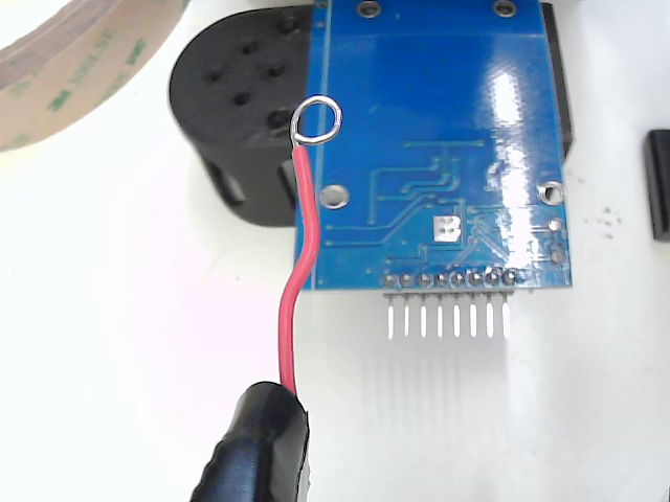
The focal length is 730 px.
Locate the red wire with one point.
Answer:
(295, 283)

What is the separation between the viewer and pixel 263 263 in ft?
1.00

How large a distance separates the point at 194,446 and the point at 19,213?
149 millimetres

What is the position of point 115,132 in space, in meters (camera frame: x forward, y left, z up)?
(0.335, 0.118, 0.060)

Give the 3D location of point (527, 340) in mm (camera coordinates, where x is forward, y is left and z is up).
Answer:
(286, -70, -35)

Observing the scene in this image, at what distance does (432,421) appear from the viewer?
27.8 centimetres

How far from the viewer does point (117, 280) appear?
12.15 inches

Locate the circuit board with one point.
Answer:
(440,137)

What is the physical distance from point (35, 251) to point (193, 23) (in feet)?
0.47

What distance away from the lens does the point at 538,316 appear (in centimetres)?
28.9

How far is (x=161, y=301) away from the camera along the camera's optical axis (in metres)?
0.30

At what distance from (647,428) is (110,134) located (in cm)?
28.3

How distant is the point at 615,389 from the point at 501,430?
50 millimetres

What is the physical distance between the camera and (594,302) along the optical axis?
28.7 centimetres

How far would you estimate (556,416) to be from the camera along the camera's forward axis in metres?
0.27

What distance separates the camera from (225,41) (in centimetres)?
25.4
